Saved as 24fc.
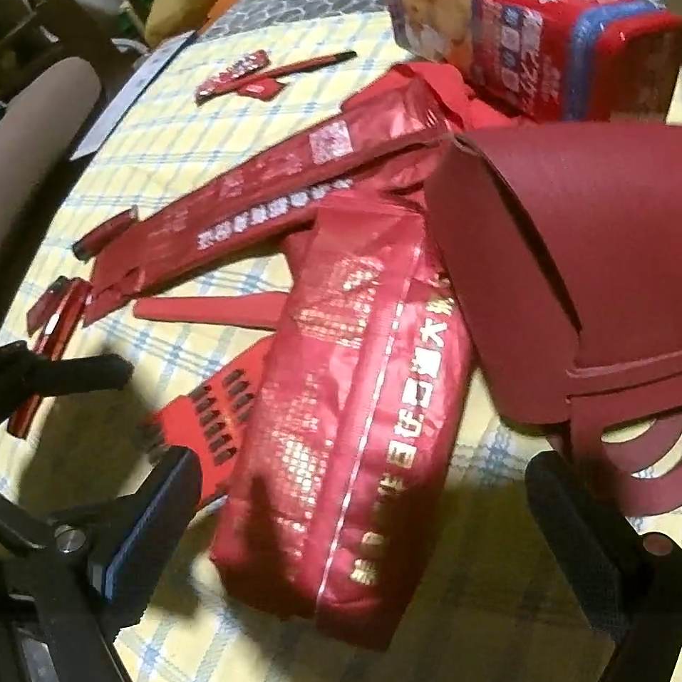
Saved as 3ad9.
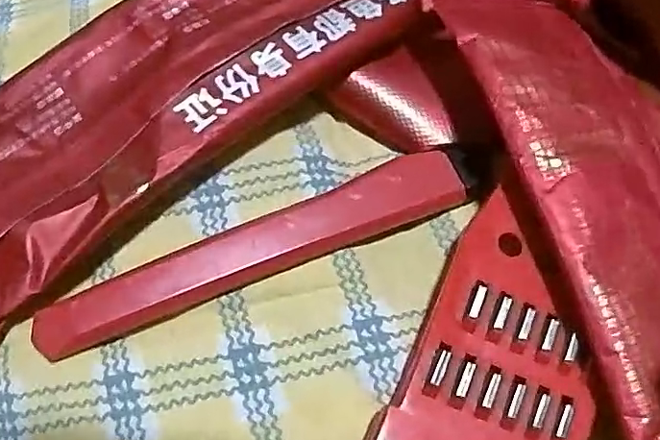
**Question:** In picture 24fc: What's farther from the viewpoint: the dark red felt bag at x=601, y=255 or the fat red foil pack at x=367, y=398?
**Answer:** The farther one is the fat red foil pack.

